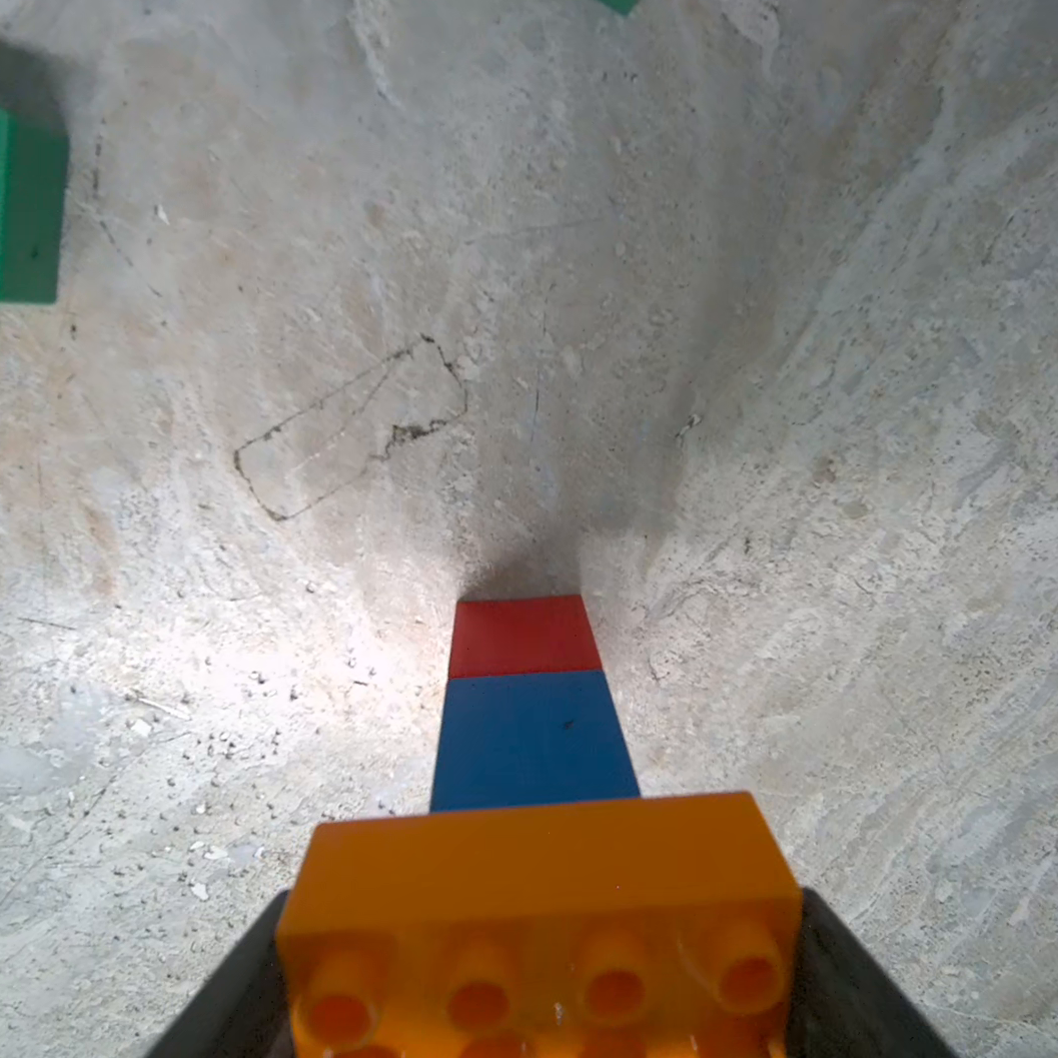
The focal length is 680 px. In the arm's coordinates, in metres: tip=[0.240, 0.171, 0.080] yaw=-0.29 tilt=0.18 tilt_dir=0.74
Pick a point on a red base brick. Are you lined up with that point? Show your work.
Red base brick: at (524, 633)
Where the gripper would land: (539, 931)
Gap right in the picture ≈ 0.002 m
Gap up in the picture ≈ 0.013 m
Picture right, in the arm's axes = (cos(yaw), sin(yaw)) = (cos(-0.29), sin(-0.29)) = (0.958, -0.286)
Picture up, in the arm's axes = (-sin(yaw), cos(yaw)) = (0.286, 0.958)
Move = gap right × picture right + gap up × picture up = 0.002 × (0.958, -0.286) + 0.013 × (0.286, 0.958) = (0.006, 0.012) m
Target = tip + move = (0.240, 0.171) + (0.006, 0.012) = (0.246, 0.183) m
Length of the move = √(0.006² + 0.012²) = 0.013 m
Lined up (within 0.02 m)? 0.013 < 0.02, so yes
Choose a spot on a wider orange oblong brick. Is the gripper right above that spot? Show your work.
Wider orange oblong brick: at (545, 867)
Where the gripper would land: (539, 931)
Gap right in the picture ≈ 0.000 m
Gap up in the picture ≈ 0.016 m
Picture right, in the arm's axes = (cos(yaw), sin(yaw)) = (cos(-0.29), sin(-0.29)) = (0.958, -0.286)
Picture up, in the arm's axes = (-sin(yaw), cos(yaw)) = (0.286, 0.958)
Move = gap right × picture right + gap up × picture up = 0.000 × (0.958, -0.286) + 0.016 × (0.286, 0.958) = (0.005, 0.015) m
Target = tip + move = (0.240, 0.171) + (0.005, 0.015) = (0.245, 0.186) m
Length of the move = √(0.005² + 0.015²) = 0.016 m
Lined up (within 0.02 m)? 0.016 < 0.02, so yes
